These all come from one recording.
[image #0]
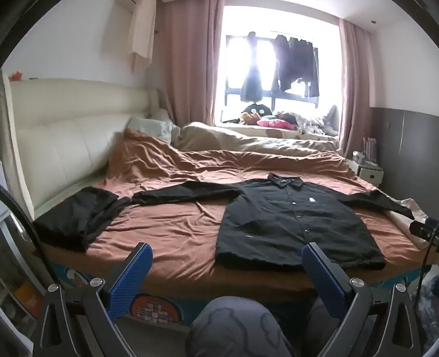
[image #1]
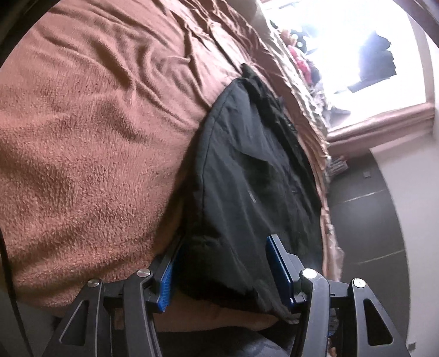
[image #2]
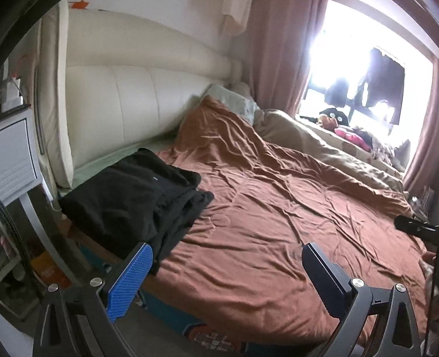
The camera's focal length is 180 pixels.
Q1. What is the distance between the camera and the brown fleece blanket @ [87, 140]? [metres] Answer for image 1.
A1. 0.08 m

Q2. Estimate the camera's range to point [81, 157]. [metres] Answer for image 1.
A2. 0.08 m

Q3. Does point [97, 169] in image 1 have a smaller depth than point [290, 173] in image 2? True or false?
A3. true

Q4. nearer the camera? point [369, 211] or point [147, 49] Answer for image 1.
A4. point [147, 49]

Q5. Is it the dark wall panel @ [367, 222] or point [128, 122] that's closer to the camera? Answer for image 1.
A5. point [128, 122]

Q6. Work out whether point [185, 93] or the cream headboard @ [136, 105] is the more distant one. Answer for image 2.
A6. point [185, 93]

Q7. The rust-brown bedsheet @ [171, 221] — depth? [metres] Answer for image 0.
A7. 0.52 m

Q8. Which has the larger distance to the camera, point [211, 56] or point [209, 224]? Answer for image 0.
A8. point [211, 56]

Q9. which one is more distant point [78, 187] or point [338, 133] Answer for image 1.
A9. point [338, 133]

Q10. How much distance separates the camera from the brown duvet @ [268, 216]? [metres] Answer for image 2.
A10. 0.55 m

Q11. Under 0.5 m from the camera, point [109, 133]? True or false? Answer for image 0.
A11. false

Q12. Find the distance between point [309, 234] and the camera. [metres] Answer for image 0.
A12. 0.42 m

